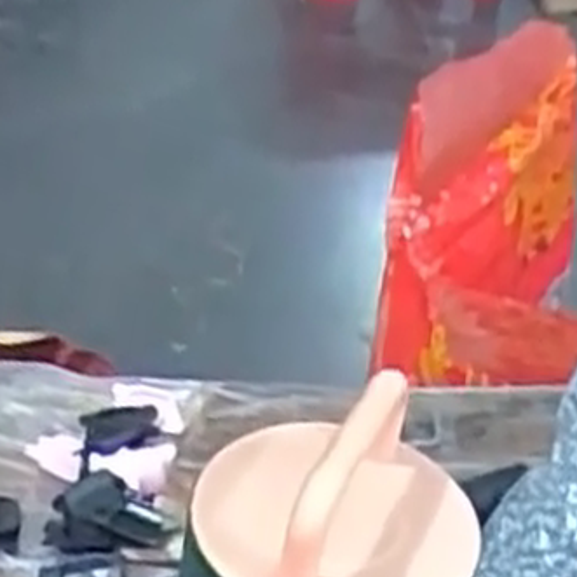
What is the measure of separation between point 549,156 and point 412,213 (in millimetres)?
138

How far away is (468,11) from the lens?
239.6cm

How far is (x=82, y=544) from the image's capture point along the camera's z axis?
39.0 cm

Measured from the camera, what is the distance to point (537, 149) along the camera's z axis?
0.75m

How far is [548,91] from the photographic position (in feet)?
2.47

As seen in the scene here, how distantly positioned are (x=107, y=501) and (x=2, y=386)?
0.07 meters

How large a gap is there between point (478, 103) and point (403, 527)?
0.53 m

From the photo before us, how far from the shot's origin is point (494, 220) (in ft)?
2.37

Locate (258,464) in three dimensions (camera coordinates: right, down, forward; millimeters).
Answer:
(-6, 37, 286)

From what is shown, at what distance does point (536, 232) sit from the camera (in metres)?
0.81

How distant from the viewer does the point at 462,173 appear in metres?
0.72

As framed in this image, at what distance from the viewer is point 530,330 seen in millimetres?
651

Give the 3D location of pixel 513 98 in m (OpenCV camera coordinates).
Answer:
(0.127, -0.107, 0.766)

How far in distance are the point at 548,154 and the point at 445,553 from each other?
0.53 metres

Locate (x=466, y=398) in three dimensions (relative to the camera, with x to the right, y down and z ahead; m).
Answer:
(0.058, 0.036, 0.437)

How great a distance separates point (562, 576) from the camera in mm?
335
